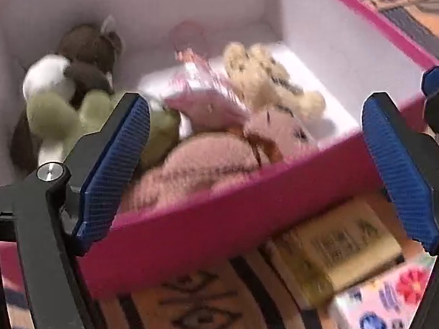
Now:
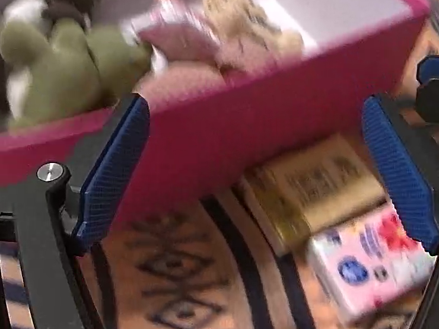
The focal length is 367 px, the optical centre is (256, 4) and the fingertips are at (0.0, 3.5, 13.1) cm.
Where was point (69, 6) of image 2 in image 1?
[92, 66]
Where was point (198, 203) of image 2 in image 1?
[227, 263]
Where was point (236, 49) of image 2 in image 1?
[262, 117]
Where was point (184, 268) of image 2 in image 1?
[215, 323]
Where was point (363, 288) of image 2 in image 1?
out of view
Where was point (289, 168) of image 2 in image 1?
[314, 232]
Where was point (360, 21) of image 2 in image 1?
[379, 81]
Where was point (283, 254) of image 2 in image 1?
[308, 309]
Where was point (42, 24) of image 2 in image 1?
[67, 90]
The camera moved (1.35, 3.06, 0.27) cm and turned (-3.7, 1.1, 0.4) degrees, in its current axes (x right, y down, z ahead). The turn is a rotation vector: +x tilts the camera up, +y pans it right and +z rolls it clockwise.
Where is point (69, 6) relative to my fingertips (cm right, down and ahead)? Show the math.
Same point in image 1: (92, 66)
Lens distortion: too large to triangulate
Estimated depth ≈ 26.1 cm
Right of the camera ≈ -14.7 cm
Down from the camera ≈ 0.1 cm
Offset = (right, down, depth) - fingertips = (-14.7, 0.1, 26.1) - (0.0, 3.5, 13.1) = (-14.7, -3.4, 13.0) cm
If I closed now, would that point be between the fingertips? no
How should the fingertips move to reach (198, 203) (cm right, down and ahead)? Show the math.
Same point in image 1: (227, 263)
Lens distortion: too large to triangulate
Estimated depth ≈ 19.8 cm
Right of the camera ≈ -3.6 cm
Down from the camera ≈ 12.1 cm
Offset = (right, down, depth) - fingertips = (-3.6, 12.1, 19.8) - (0.0, 3.5, 13.1) = (-3.6, 8.6, 6.7) cm
If I closed now, would that point be between the fingertips? no
